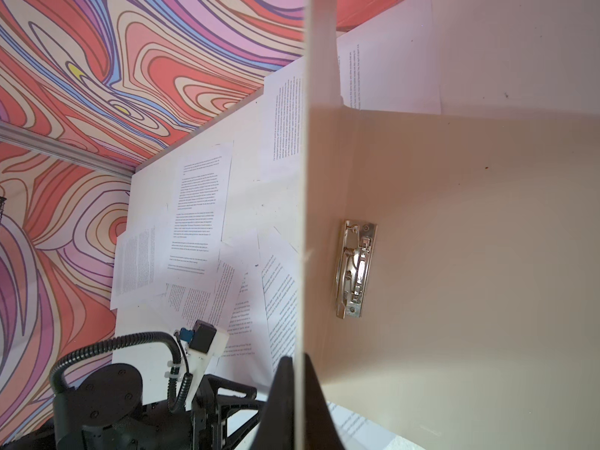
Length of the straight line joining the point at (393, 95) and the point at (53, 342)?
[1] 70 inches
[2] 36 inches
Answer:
[2]
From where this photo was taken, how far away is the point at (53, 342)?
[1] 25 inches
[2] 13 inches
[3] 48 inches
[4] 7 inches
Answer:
[1]
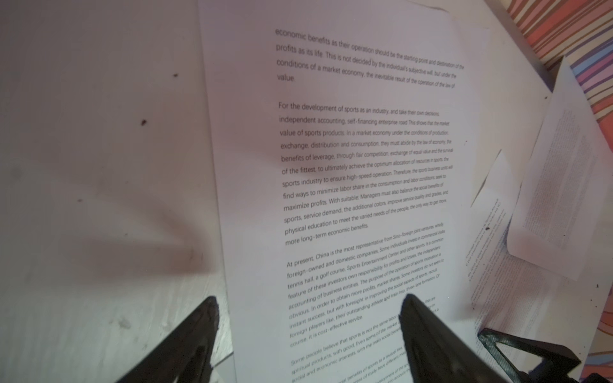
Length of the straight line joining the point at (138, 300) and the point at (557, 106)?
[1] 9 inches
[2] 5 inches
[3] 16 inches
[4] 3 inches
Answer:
[3]
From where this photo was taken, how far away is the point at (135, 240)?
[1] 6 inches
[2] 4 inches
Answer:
[2]
